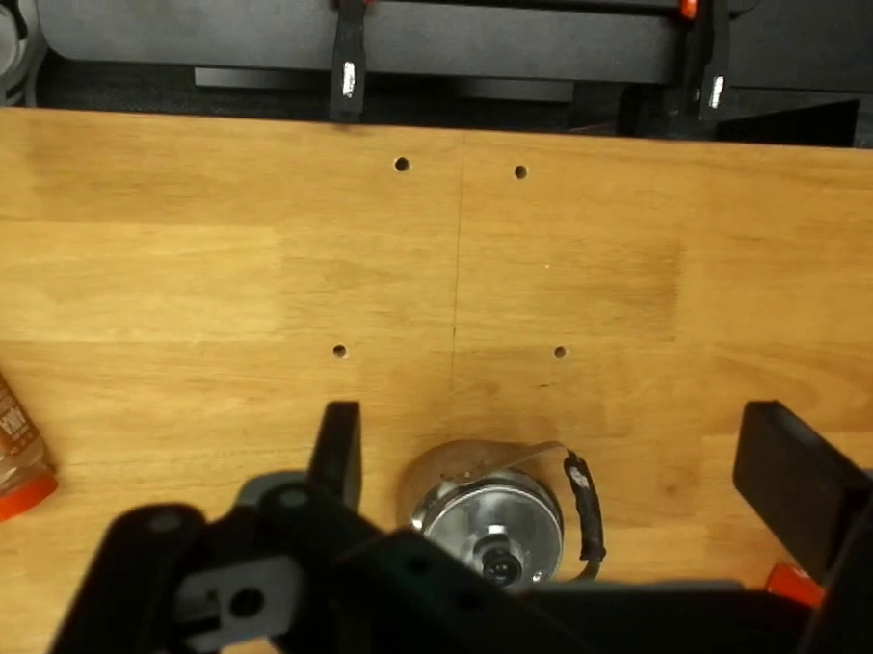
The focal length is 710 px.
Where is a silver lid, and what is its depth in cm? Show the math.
Position in the image: (491, 518)
Endpoints: (441, 483), (559, 560)
Size in the image = √((559 − 441)² + (560 − 483)²) = 141 px
Actual size ≈ 9.2 cm
Distance from the camera = focal length × actual size ÷ size in the image = 710 × 9.2 ÷ 141 = 46.3 cm
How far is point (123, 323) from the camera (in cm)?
46.6
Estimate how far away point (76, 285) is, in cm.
45.7
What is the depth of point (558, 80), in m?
0.47
